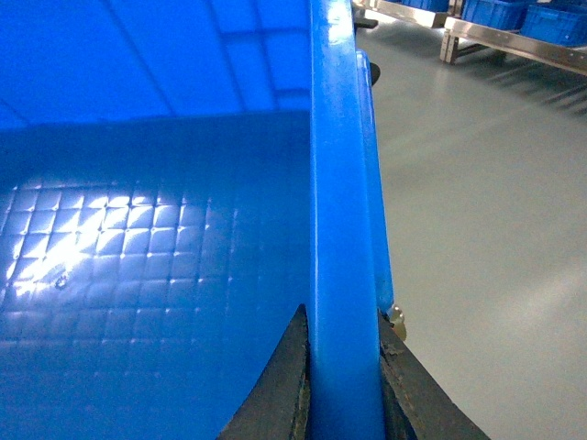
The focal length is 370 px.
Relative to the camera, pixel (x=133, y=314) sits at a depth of 259 millimeters.
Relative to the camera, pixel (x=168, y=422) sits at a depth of 226 millimeters.
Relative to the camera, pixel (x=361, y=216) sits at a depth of 95 millimeters.
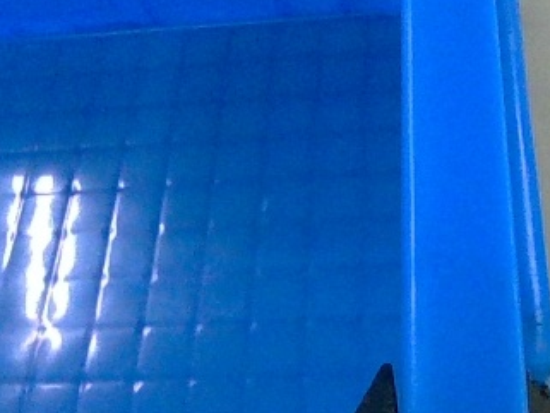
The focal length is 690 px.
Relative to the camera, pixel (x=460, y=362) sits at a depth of 80 millimeters.
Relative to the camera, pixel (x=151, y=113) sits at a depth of 324 millimeters.
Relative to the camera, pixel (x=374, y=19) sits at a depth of 313 millimeters.
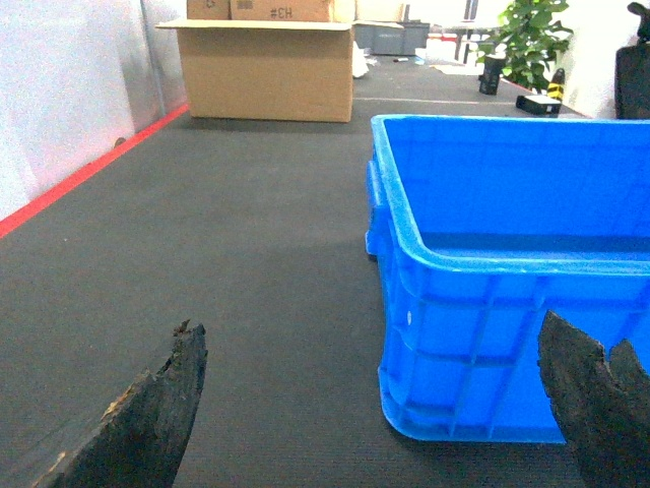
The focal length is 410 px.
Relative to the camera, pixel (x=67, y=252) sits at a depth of 541 millimeters.
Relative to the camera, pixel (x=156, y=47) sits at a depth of 1105 millimeters.
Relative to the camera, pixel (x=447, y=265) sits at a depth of 220 millimeters.
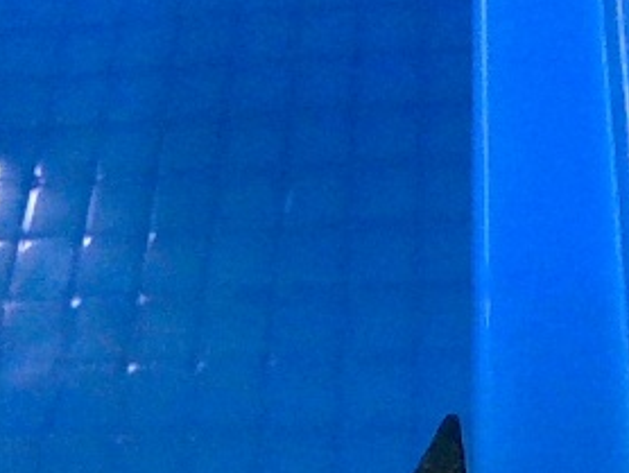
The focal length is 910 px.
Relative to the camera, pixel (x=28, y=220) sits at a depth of 309 millimeters.
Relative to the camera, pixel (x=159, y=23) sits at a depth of 325 millimeters.
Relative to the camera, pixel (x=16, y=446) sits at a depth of 274 millimeters.
